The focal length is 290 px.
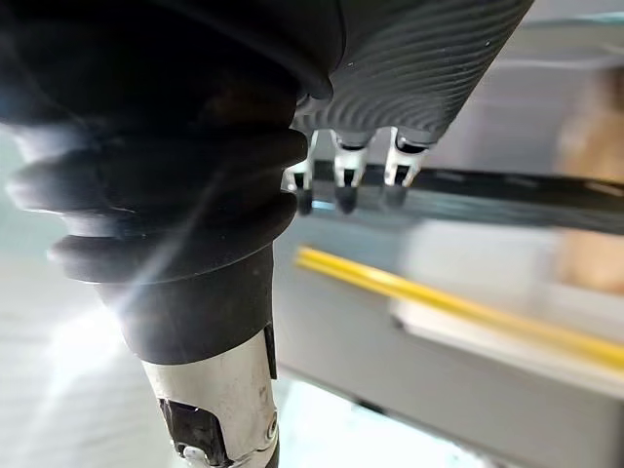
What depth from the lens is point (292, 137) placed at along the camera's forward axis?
0.217 feet

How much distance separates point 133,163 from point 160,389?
2.65 inches

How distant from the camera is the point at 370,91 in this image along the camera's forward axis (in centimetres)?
8.2

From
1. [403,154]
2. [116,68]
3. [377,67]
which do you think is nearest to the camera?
[116,68]

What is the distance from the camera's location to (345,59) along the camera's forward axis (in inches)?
2.69

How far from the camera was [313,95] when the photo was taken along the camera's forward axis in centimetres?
6.8

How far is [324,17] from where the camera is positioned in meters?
0.053

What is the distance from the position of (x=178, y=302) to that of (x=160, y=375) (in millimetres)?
28

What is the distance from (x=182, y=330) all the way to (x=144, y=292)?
0.56 inches

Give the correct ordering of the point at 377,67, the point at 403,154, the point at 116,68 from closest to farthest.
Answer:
the point at 116,68, the point at 377,67, the point at 403,154

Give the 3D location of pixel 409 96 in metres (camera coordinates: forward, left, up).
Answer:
(0.085, -0.030, 0.043)

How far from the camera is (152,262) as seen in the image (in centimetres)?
6.2

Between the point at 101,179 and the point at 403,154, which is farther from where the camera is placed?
the point at 403,154

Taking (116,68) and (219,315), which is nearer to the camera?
(116,68)

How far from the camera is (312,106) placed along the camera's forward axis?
7.5 centimetres

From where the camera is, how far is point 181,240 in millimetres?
61

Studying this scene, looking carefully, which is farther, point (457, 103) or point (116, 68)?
point (457, 103)

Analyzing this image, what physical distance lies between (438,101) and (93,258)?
100mm

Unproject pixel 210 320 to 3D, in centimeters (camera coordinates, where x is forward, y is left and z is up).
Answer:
(7.6, 2.4, -1.9)

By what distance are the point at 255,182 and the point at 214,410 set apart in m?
0.070

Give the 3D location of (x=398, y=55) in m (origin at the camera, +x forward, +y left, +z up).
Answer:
(0.070, -0.022, 0.045)

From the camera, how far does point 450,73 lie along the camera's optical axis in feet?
0.257

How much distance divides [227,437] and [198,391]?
0.062ft
